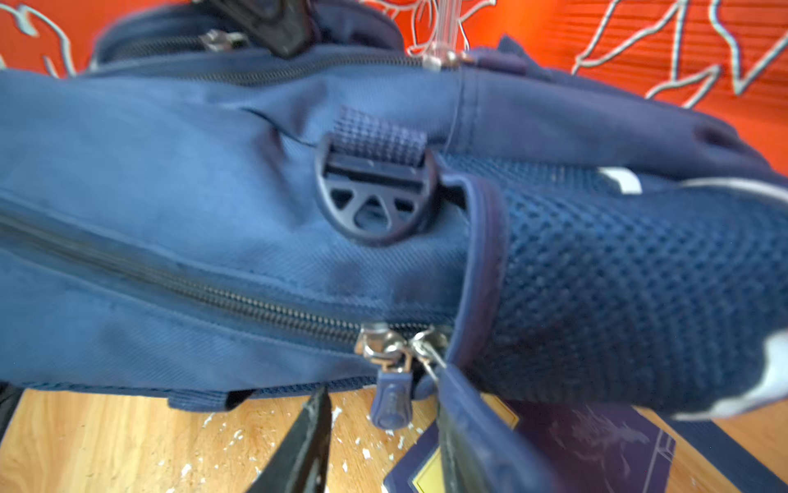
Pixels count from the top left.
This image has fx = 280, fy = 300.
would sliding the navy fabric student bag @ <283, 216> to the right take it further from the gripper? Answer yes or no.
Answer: no
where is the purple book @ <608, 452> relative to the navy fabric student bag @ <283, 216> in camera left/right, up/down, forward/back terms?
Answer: 7.7 inches right, then 6.1 inches down, then 4.6 inches forward
